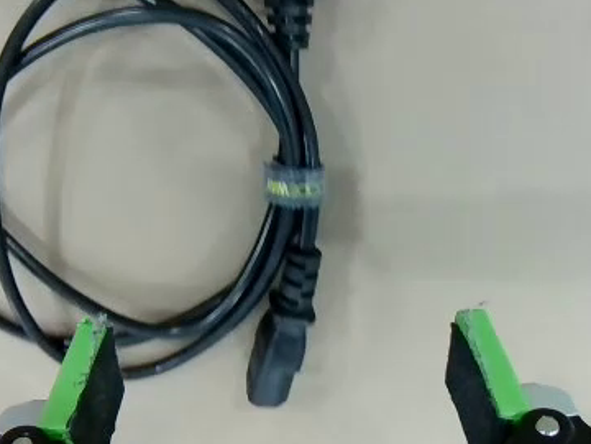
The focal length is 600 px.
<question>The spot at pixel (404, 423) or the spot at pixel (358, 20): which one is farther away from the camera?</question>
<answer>My answer is the spot at pixel (404, 423).</answer>
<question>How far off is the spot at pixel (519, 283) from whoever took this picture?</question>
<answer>Approximately 22.9 centimeters.</answer>
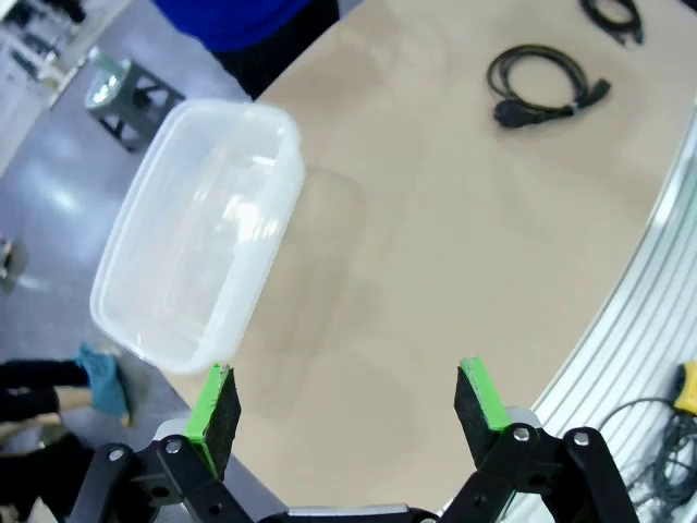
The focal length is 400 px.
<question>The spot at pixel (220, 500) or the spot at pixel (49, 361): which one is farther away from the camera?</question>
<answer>My answer is the spot at pixel (49, 361).</answer>
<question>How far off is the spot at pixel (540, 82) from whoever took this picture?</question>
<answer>Approximately 50.5 centimeters.</answer>
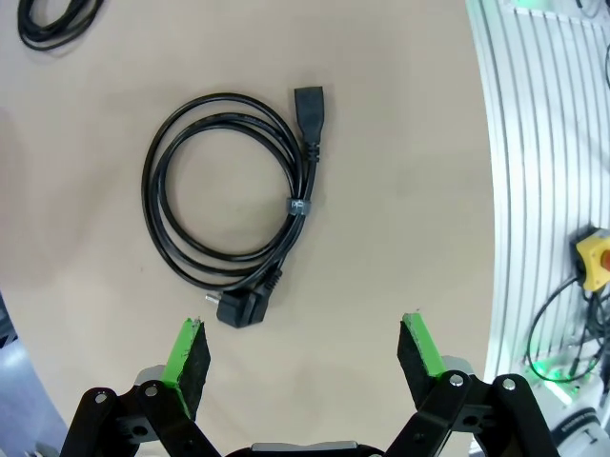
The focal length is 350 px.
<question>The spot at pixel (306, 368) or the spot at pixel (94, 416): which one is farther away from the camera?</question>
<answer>My answer is the spot at pixel (306, 368).</answer>
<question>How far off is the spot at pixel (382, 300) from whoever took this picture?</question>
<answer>Approximately 32.0 centimeters.</answer>
